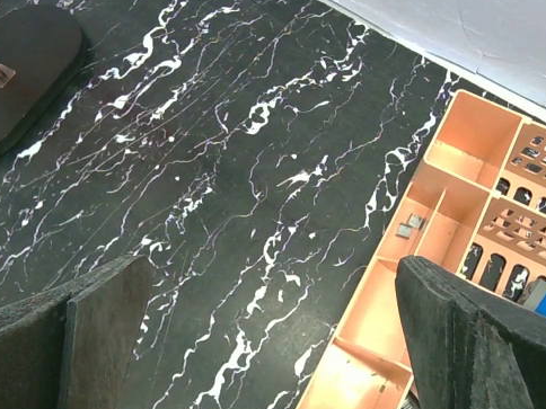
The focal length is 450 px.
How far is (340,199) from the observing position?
0.457m

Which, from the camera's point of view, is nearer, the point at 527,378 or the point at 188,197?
the point at 527,378

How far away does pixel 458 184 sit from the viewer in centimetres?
37.1

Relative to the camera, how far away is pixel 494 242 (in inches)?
16.73

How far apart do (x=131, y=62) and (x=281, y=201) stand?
253mm

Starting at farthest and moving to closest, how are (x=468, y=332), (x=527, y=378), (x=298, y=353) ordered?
(x=298, y=353)
(x=468, y=332)
(x=527, y=378)

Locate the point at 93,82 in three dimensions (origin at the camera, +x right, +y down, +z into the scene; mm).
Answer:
(-210, -142, 528)

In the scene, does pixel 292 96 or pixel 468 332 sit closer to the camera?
pixel 468 332

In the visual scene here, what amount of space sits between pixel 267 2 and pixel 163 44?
0.460 feet

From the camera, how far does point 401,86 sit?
0.503 meters

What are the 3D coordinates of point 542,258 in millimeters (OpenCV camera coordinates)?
(254, 51, 404)

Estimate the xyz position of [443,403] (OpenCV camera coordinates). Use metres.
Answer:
(0.042, 0.049, 0.105)

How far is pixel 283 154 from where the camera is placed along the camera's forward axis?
0.479 m

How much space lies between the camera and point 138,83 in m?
0.523

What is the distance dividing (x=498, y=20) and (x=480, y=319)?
472mm

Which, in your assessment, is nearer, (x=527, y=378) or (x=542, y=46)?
(x=527, y=378)

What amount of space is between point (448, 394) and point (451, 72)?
478mm

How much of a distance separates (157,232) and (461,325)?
1.290ft

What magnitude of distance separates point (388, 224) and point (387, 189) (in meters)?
0.066

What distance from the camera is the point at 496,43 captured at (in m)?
0.479

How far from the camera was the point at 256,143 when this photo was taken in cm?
48.6

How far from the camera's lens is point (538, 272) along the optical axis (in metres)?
0.412

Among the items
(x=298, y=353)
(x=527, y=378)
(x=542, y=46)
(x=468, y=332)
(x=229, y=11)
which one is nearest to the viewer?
(x=527, y=378)
